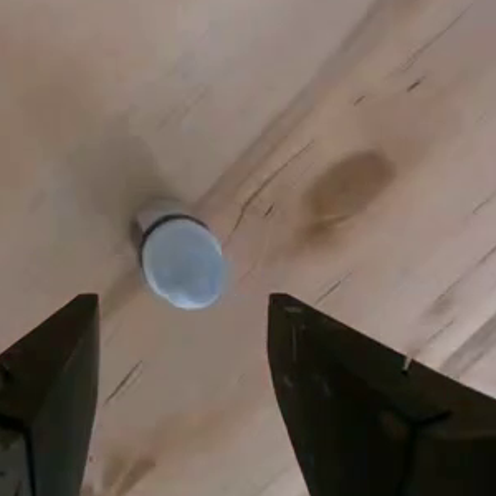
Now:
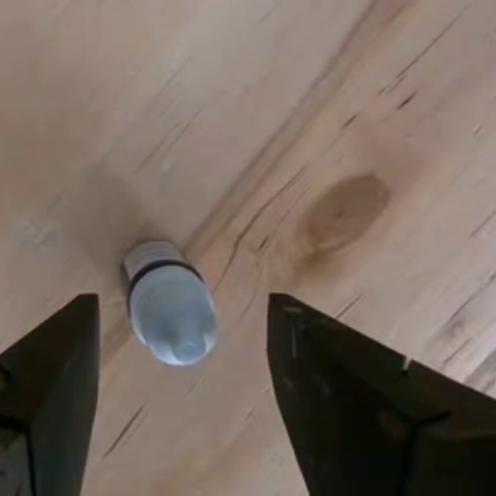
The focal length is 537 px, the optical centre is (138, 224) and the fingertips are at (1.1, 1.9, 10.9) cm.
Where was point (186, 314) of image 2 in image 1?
[197, 261]
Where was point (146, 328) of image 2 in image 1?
[157, 274]
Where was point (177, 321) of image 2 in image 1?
[188, 267]
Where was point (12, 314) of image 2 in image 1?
[24, 262]
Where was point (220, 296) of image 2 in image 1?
[228, 253]
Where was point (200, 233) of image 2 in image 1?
[211, 195]
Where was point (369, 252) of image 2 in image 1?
[369, 227]
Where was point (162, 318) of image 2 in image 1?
[174, 265]
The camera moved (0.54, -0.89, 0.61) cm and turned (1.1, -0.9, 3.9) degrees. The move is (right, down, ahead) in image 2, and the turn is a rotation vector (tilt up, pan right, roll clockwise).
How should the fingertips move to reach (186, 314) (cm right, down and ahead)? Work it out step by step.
Same point in image 1: (197, 261)
Lens distortion: small
Without the rotation = (197, 261) rotated by (-1.1, 0.9, -3.9) degrees = (208, 267)
Disparity in y = 267 - 314 = -47 px
Pixels from centre = 267 - 224 = 43 px
Depth = (focal length * move down - pixels from centre * move ahead) / disparity = (537 * (-0.89) - 43 * 0.61) / (-47) = (-477.93 - 26.23) / (-47) = -504.16 / (-47) = 10.7 cm
Right of the camera = (x - centre x) * depth / focal length = (186 - 138) * 10.7 / 537 = 1.0 cm
Down from the camera = (y - centre y) * depth / focal length = (314 - 224) * 10.7 / 537 = 1.8 cm
From the fingertips = (right, down, depth) - fingertips = (1.0, 1.8, 10.7) - (1.1, 1.9, 10.9) = (-0.1, -0.1, -0.2) cm
Would the fingertips close on that exact spot? yes
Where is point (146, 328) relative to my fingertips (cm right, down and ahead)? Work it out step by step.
Same point in image 1: (157, 274)
Lens distortion: small
Without the rotation = (157, 274) rotated by (-1.1, 0.9, -3.9) degrees = (169, 283)
Disparity in y = 283 - 328 = -45 px
Pixels from centre = 283 - 224 = 59 px
Depth = (focal length * move down - pixels from centre * move ahead) / disparity = (537 * (-0.89) - 59 * 0.61) / (-45) = (-477.93 - 35.99) / (-45) = -513.92 / (-45) = 11.4 cm
Right of the camera = (x - centre x) * depth / focal length = (146 - 138) * 11.4 / 537 = 0.2 cm
Down from the camera = (y - centre y) * depth / focal length = (328 - 224) * 11.4 / 537 = 2.2 cm
From the fingertips = (right, down, depth) - fingertips = (0.2, 2.2, 11.4) - (1.1, 1.9, 10.9) = (-0.9, 0.3, 0.5) cm
Would the fingertips close on that exact spot? yes
